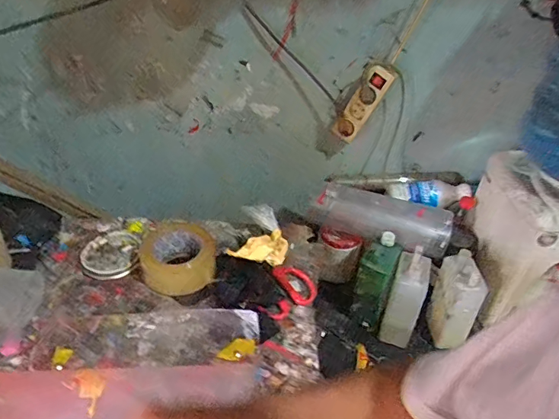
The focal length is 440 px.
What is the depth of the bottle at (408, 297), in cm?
92.3
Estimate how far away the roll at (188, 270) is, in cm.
71.3
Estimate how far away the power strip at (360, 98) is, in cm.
96.3
